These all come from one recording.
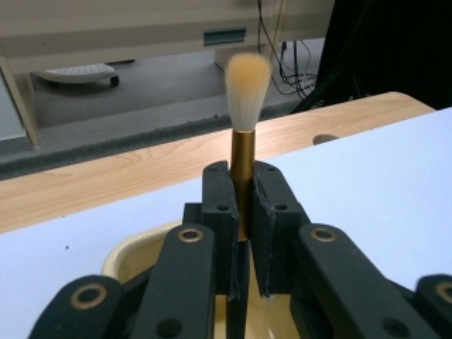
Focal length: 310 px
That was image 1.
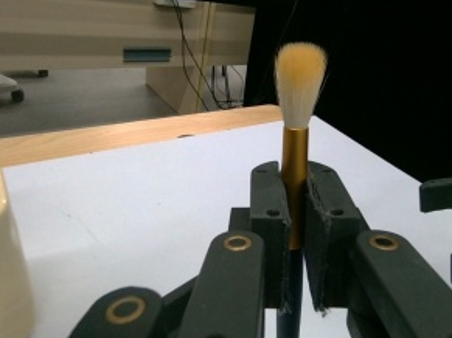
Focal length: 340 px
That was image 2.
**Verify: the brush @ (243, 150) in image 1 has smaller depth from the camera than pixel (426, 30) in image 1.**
yes

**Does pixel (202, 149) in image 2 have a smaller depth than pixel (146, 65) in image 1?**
yes

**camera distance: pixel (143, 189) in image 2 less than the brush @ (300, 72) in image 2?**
no

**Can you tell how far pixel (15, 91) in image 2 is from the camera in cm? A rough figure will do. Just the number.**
165

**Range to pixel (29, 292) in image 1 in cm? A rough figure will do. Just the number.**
22

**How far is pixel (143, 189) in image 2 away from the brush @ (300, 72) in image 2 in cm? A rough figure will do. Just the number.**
31

